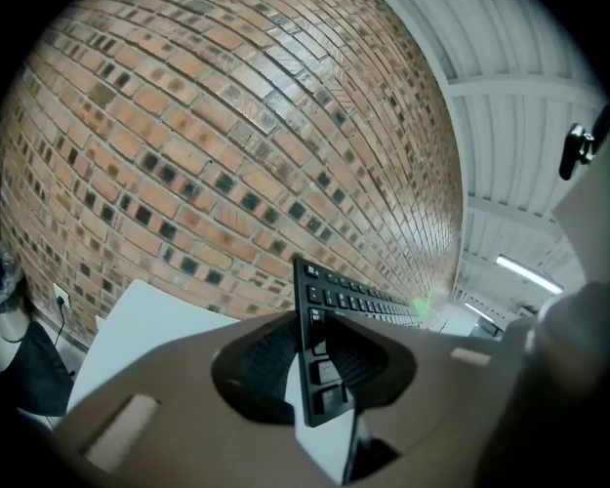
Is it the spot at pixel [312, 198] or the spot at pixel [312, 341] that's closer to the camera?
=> The spot at pixel [312, 341].
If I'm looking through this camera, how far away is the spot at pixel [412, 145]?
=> Approximately 515 millimeters.
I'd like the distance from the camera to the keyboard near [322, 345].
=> Approximately 100 millimeters.
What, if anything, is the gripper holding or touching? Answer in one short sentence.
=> The gripper is holding a black keyboard between its dark fingers.
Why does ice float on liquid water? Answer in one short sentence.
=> Ice floats because it is less dense than liquid water.
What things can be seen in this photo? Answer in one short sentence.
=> There is a black keyboard, a gripper, a patterned wall, a white table, a wall socket with a cord, and ceiling lights.
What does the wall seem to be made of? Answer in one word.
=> Brick
